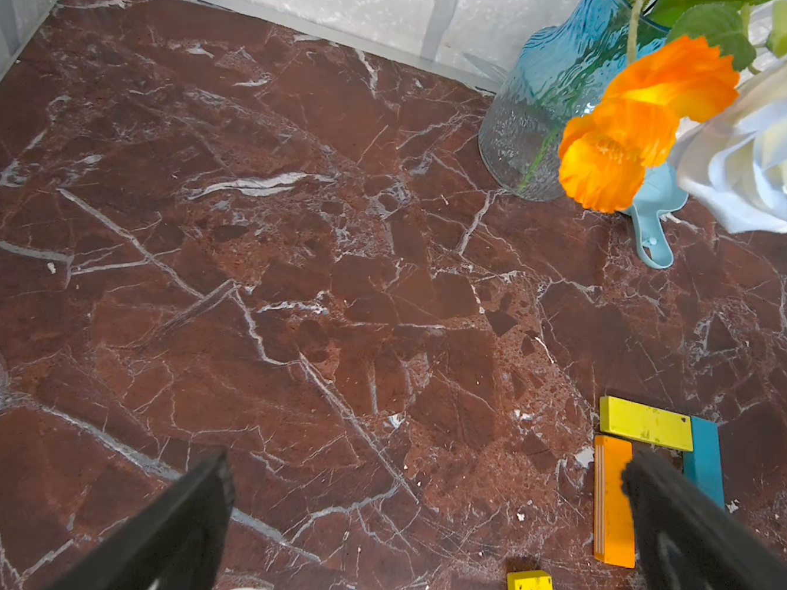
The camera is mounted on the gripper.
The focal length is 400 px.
Estimate how far from the lens the orange block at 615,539 is.
=> 31.8 cm
Estimate how far from the lens the yellow bar at 634,421 is.
=> 36.0 cm
Estimate how far from the lens the teal bar at 701,461 is.
=> 36.3 cm
Sideways move to line up with the orange block, please.
=> right: 14.9 cm
Can you confirm the teal bar at 701,461 lies to the right of the end effector?
=> yes
The yellow bar at 634,421 is on the left or the right of the end effector?
=> right
What is the vertical displacement of the orange block from the gripper axis in the gripper's frame?
=> down: 25.0 cm
